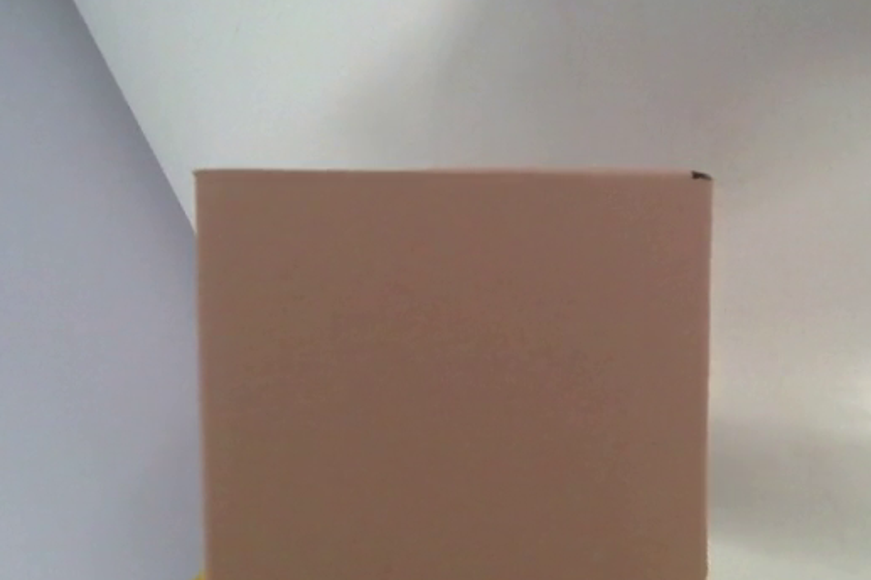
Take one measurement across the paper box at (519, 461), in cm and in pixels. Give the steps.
Actual span ≈ 4.2 cm
Edge pixels: (206, 461), (705, 461)
Apparent span = 705 - 206 = 499 px
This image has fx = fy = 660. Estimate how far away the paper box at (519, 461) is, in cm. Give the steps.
Distance = focal length * actual span / apparent span = 660 * 4.2 / 499 = 5.6 cm
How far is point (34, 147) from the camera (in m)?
0.602
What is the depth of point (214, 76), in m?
0.409
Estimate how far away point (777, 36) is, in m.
0.141
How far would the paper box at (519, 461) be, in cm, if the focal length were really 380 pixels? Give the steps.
Distance = focal length * actual span / apparent span = 380 * 4.2 / 499 = 3.2 cm
